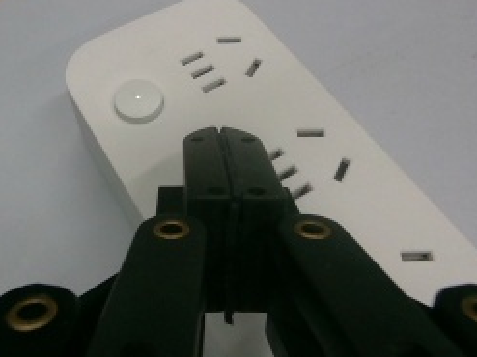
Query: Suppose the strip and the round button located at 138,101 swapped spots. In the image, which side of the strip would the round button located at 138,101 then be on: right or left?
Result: Right
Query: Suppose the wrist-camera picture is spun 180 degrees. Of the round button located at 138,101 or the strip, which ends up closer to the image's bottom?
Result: The round button
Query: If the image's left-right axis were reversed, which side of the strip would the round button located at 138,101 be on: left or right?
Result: Right
